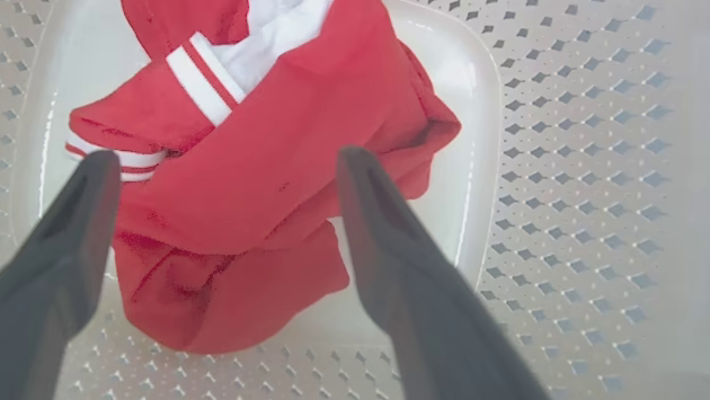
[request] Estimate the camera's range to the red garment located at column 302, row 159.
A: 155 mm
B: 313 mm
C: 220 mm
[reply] C
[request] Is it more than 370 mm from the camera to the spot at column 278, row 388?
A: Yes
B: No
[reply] B
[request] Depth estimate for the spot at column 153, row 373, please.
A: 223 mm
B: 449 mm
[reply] A
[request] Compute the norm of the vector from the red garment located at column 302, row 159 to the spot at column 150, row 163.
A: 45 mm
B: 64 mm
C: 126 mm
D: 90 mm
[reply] B
